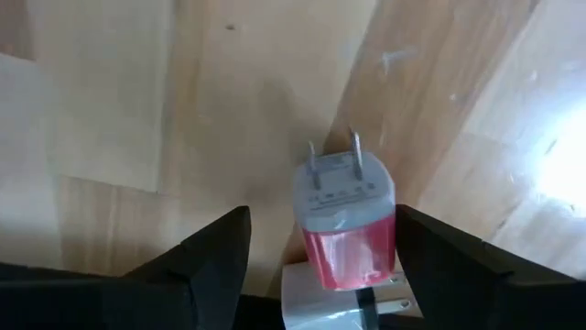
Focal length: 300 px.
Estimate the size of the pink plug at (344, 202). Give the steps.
True size ≈ 4.5 cm
Endpoints: (344, 152), (344, 290)
Apparent size = 290 - 152 = 138 px
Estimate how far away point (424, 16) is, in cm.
8.4
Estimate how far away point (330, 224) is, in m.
0.09
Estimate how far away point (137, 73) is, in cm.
8.7
